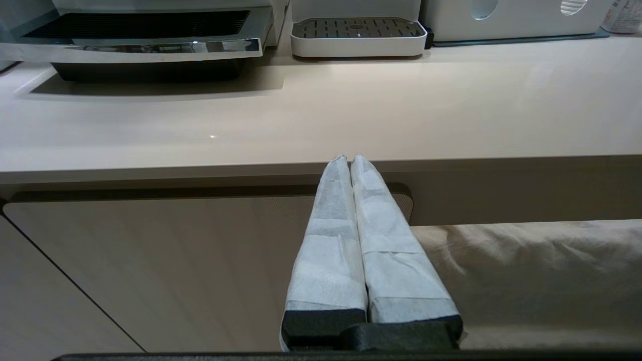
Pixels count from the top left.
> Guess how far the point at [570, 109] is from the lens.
Roughly 14.1 in from the viewpoint.
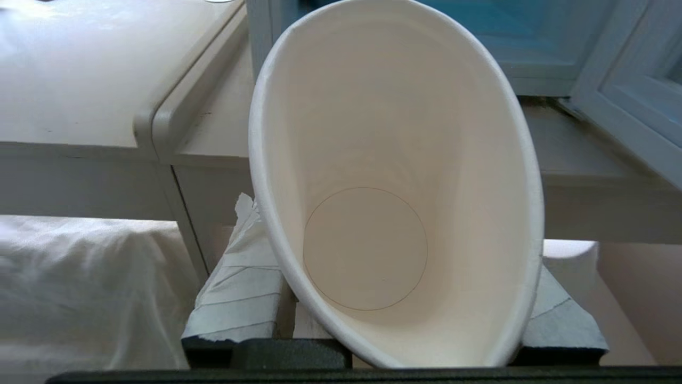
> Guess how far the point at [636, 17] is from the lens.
Roughly 11.8 in from the viewpoint.
